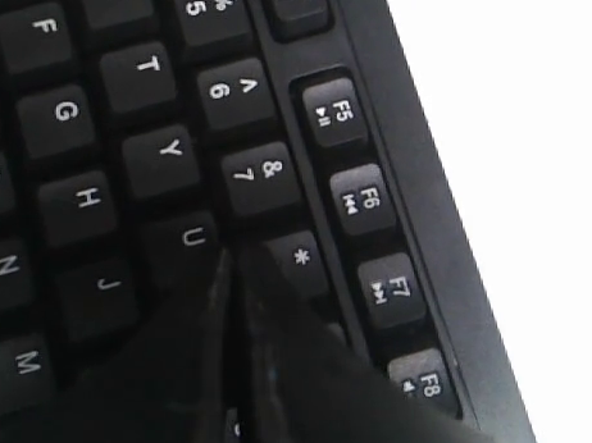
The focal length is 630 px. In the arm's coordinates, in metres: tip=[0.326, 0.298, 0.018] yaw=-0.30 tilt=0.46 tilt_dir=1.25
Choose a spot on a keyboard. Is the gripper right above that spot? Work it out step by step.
Keyboard: pixel (100, 77)
Where the gripper would land: (232, 319)
Gap right in the image: about -0.029 m
Gap up in the image: about 0.050 m
Image right, in the arm's axes = (cos(yaw), sin(yaw)) = (cos(-0.30), sin(-0.30)) = (0.955, -0.296)
Image up, in the arm's axes = (-sin(yaw), cos(yaw)) = (0.296, 0.955)
Move = gap right * image right + gap up * image up = -0.029 * (0.955, -0.296) + 0.050 * (0.296, 0.955) = (-0.013, 0.056) m
New position = tip + move = (0.326, 0.298) + (-0.013, 0.056) = (0.313, 0.354) m
Length of the move = sqrt((-0.013)^2 + 0.056^2) = 0.057 m
Lined up (within 0.02 m)? 0.057 >= 0.02, so no
